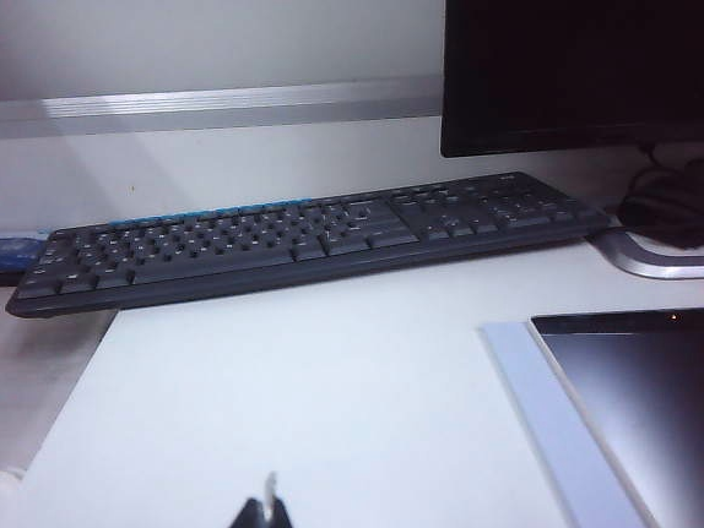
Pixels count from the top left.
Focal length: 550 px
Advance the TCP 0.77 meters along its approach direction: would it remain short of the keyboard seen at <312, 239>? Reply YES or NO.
NO.
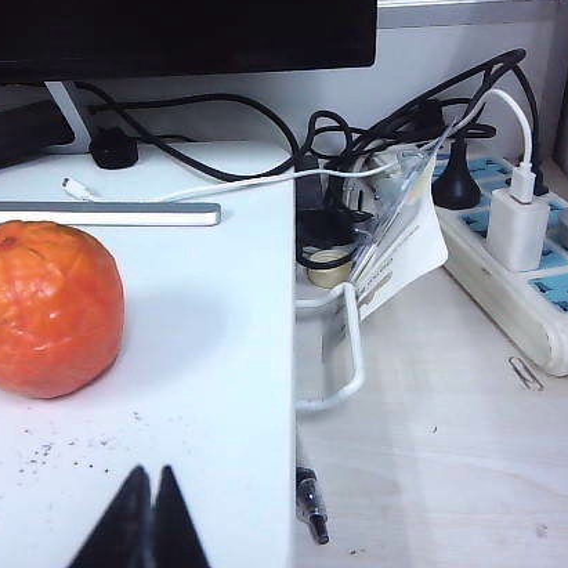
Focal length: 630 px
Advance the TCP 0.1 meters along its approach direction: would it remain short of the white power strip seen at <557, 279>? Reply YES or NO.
YES.
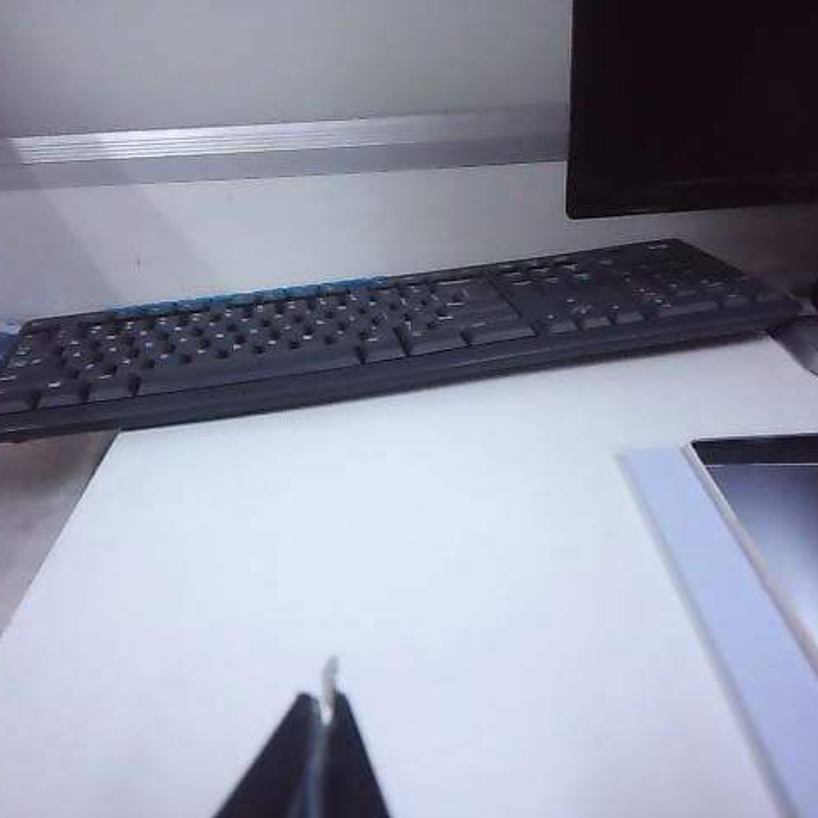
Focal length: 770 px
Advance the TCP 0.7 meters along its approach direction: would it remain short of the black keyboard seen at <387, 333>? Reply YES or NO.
NO.
